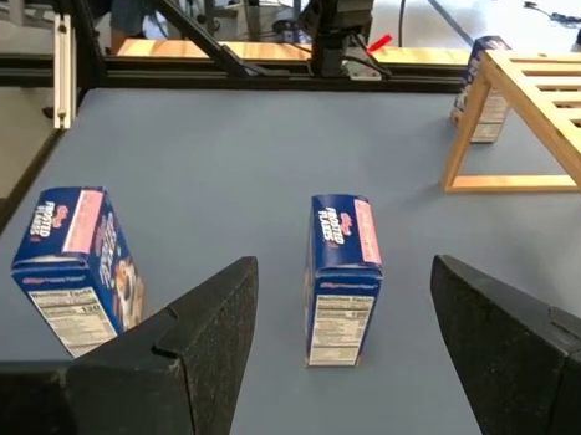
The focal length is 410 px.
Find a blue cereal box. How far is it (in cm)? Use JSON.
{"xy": [74, 269], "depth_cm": 23.6}
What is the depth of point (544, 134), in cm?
30.2
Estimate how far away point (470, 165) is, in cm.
53.2
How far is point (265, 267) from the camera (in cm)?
39.1
